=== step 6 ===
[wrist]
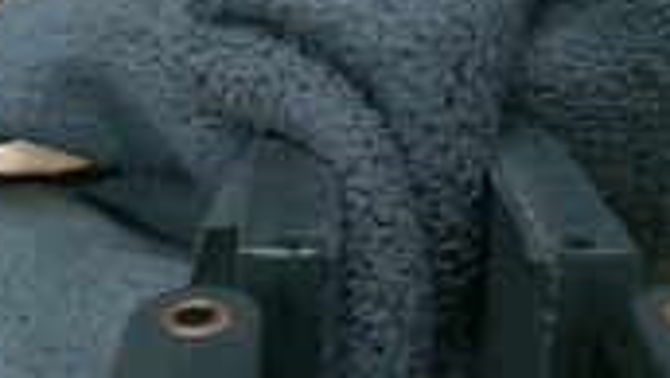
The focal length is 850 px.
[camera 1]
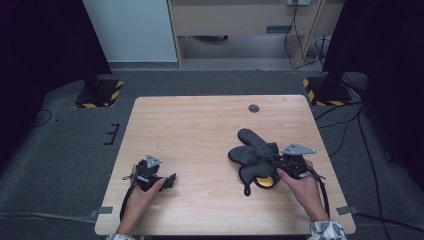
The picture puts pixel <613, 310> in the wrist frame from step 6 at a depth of 7 centimeters.
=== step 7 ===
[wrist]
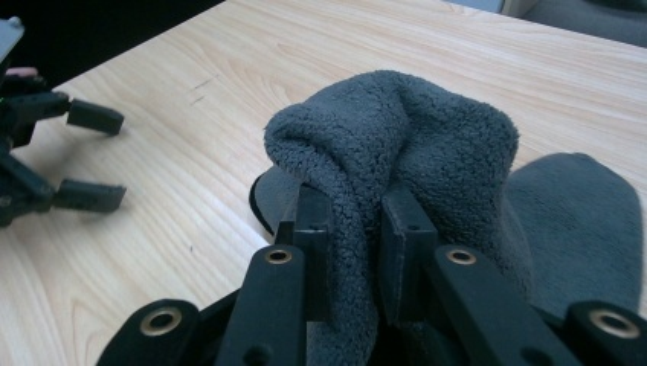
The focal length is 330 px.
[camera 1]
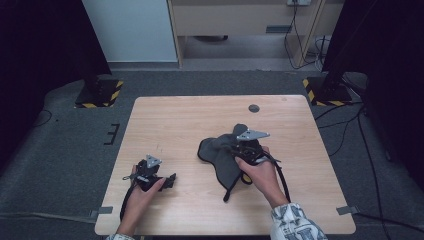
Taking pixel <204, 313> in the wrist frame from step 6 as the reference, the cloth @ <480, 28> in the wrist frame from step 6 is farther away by 2 centimeters.
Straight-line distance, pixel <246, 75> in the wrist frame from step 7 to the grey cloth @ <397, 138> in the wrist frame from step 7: 29 centimeters.
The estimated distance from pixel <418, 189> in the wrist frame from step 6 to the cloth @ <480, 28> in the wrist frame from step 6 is 2 centimeters.
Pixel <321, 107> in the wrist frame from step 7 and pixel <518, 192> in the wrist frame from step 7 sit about 17 centimeters from each other.
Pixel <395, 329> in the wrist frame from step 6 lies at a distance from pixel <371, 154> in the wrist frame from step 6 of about 2 centimeters.
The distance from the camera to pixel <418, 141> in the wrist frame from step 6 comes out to 9 centimeters.
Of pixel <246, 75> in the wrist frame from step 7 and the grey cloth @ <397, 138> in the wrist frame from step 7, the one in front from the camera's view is the grey cloth @ <397, 138> in the wrist frame from step 7.
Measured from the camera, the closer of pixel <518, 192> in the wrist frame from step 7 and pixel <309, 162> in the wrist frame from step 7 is pixel <309, 162> in the wrist frame from step 7.
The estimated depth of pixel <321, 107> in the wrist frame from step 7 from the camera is 10 centimeters.
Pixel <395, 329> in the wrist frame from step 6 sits 9 centimeters from the camera.
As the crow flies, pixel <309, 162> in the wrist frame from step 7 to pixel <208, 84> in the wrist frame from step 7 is 29 centimeters.
